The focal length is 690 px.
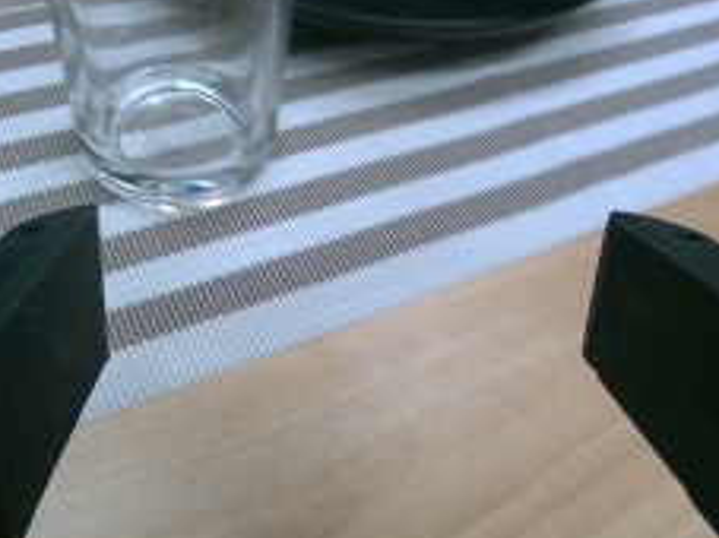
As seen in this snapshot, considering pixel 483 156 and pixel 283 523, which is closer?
pixel 283 523

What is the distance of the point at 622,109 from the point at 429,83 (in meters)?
0.07

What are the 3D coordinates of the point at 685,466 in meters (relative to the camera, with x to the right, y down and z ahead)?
(0.039, 0.024, 0.089)

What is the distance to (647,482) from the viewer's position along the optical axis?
0.17m

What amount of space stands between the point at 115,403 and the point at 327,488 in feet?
0.17

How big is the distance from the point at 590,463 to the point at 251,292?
0.294 ft

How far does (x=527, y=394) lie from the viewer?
6.85 inches

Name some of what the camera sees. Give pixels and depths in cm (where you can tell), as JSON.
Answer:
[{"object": "placemat", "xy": [502, 121], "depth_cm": 23.5}, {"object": "glass", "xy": [172, 26]}]

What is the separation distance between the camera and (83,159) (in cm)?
19.3

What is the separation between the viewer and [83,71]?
0.516ft

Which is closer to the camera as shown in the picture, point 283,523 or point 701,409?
point 701,409

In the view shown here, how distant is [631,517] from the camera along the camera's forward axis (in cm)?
16.0

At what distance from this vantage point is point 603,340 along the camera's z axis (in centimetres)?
10.4

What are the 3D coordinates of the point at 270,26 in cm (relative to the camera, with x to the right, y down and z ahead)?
(-2.1, -5.7, 15.8)

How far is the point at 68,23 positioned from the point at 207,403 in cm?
9.3

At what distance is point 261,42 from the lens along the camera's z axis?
0.522 feet

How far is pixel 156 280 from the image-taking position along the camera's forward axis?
0.17 m

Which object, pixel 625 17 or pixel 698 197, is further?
pixel 625 17
